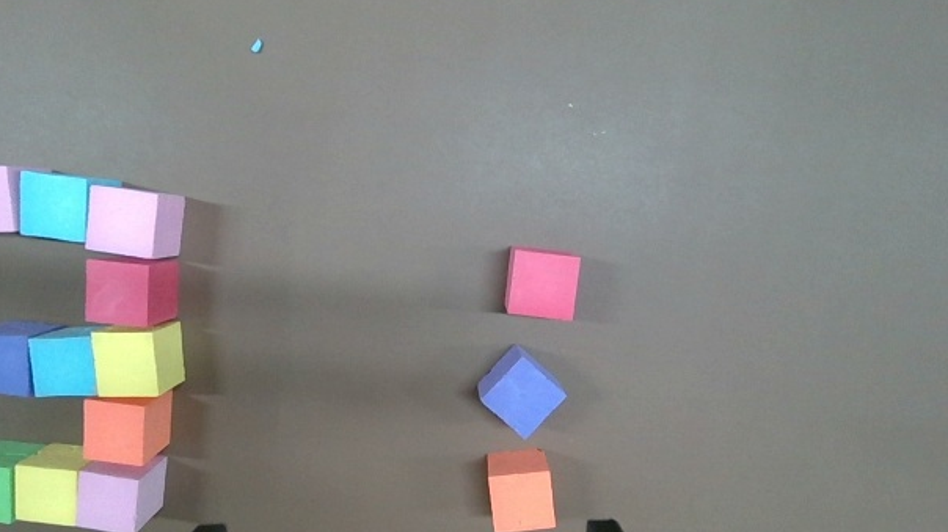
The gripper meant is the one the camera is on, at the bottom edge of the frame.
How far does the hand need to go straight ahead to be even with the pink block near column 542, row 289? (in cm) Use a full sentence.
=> For the fingertips to be even with the pink block near column 542, row 289, the arm must advance 39.1 cm.
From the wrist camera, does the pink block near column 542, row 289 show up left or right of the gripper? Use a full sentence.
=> For alignment with the pink block near column 542, row 289, the direction of travel is right.
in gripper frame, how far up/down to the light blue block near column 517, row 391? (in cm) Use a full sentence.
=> The gripper's vertical error to the light blue block near column 517, row 391, expressed in its own frame, is 6.3 cm down.
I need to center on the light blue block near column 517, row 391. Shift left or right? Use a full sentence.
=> With the gripper as reference, the light blue block near column 517, row 391 sits to the right.
